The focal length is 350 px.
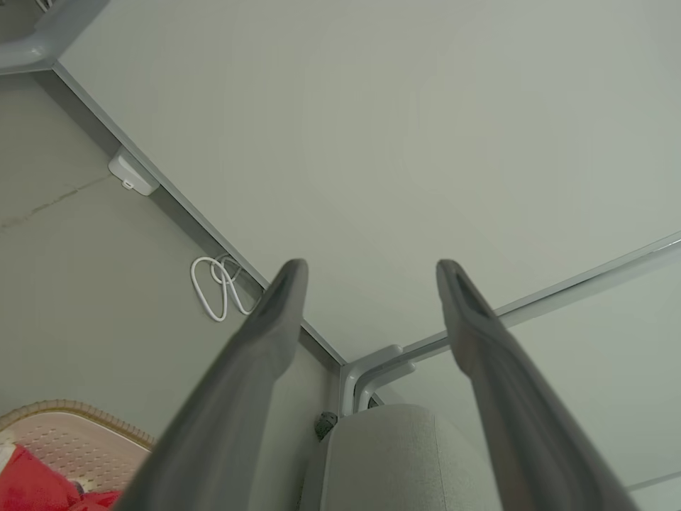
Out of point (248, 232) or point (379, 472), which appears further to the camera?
point (248, 232)

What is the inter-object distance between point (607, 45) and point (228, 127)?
0.69 metres

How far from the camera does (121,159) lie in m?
0.74

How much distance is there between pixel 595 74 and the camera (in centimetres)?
53.7

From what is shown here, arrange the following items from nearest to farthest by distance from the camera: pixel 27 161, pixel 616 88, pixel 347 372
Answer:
pixel 616 88 < pixel 27 161 < pixel 347 372

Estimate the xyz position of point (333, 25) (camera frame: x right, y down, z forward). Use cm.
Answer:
(-1.1, -37.9, 56.0)

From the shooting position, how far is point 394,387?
1.05 metres

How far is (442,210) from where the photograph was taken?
0.71m

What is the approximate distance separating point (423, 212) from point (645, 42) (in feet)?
1.59

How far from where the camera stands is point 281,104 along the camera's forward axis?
2.100ft

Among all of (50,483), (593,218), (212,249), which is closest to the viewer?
(50,483)

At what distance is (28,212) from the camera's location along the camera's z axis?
577 mm

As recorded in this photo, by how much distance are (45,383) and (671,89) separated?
1.09 metres

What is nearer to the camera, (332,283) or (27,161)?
(27,161)

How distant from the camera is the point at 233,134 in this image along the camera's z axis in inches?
26.83

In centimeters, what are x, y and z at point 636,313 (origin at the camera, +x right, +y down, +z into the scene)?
(75.9, 15.1, 79.7)

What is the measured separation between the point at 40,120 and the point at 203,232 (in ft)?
1.18

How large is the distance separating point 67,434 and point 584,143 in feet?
2.88

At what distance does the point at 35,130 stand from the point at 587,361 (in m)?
1.36

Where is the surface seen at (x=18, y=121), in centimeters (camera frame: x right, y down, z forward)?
(-54.8, -22.9, 62.6)

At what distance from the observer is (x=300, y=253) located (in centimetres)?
81.1

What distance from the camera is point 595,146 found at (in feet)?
1.97

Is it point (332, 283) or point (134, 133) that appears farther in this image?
point (332, 283)
